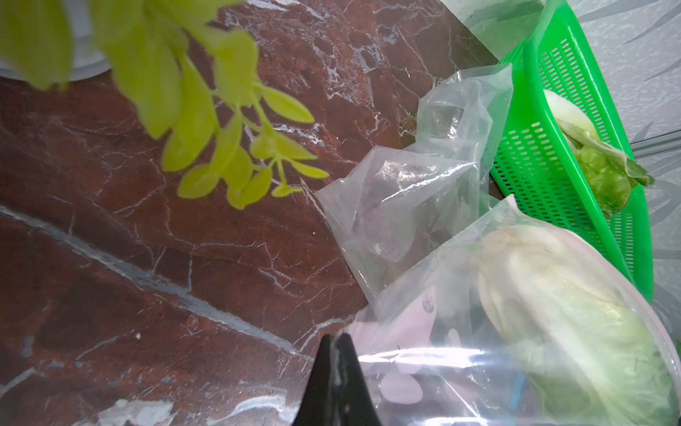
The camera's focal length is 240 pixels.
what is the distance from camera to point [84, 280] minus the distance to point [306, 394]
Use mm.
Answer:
56 millimetres.
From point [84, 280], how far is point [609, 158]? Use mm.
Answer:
440 millimetres.
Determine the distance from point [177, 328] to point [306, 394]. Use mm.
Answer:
112 millimetres.
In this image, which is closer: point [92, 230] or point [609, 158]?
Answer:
Point [92, 230].
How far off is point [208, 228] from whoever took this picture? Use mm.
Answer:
153 millimetres.
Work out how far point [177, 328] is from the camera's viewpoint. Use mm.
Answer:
137 millimetres.
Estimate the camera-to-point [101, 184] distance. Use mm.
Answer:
130 millimetres.
